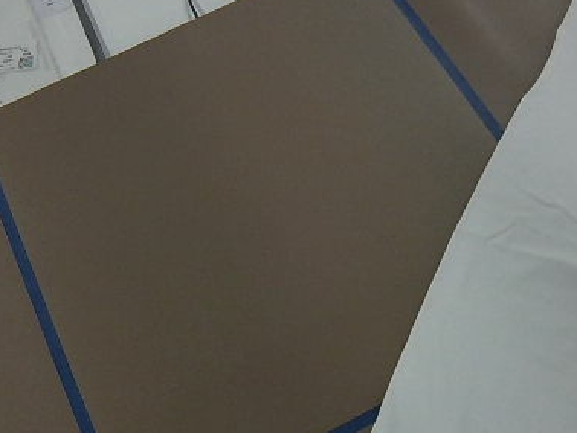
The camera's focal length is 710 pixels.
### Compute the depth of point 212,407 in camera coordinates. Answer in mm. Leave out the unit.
527

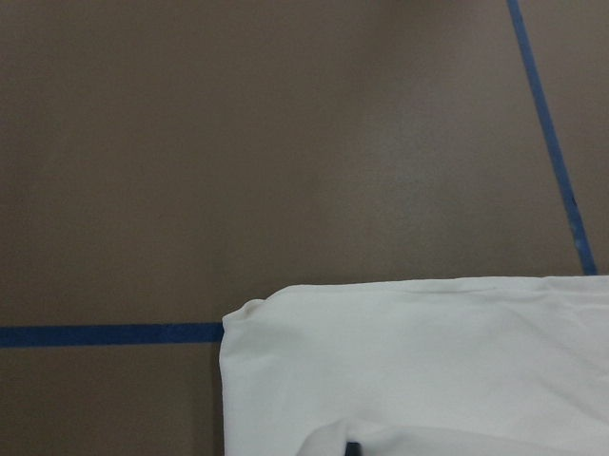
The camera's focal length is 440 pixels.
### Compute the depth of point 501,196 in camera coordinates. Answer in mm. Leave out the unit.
249

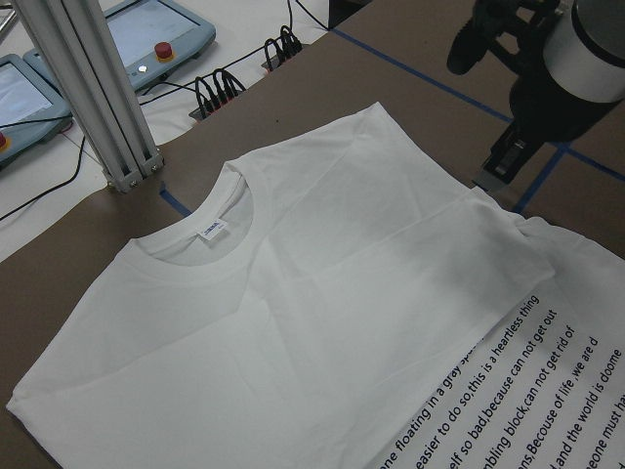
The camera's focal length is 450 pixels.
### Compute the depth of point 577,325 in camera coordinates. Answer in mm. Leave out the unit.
463

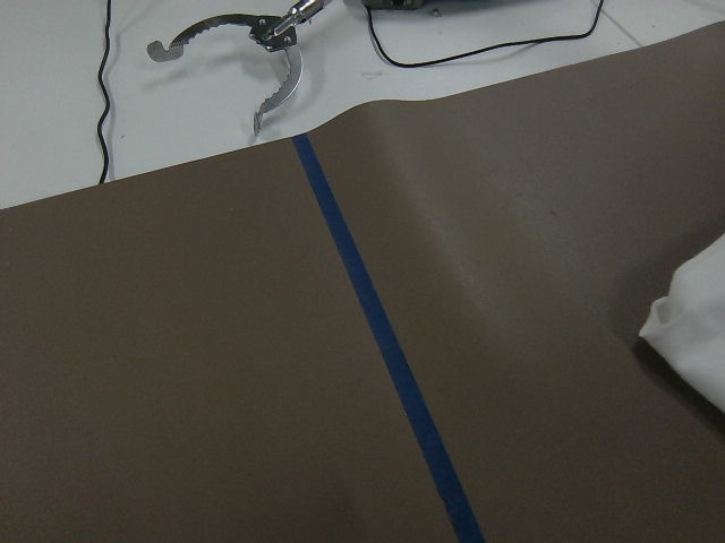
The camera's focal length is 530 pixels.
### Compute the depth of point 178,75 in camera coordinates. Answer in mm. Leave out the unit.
546

